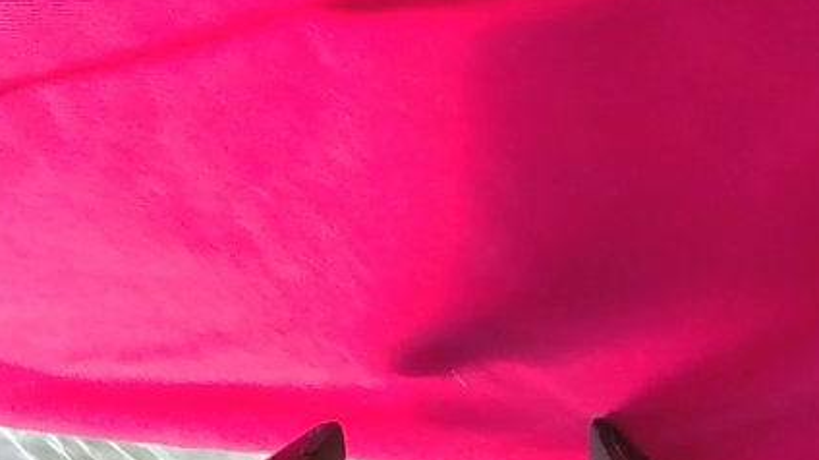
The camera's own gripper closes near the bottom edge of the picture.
How far does the TCP still need to travel forward to reach the level of the crimson-pink cloth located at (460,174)?
-> 1 cm
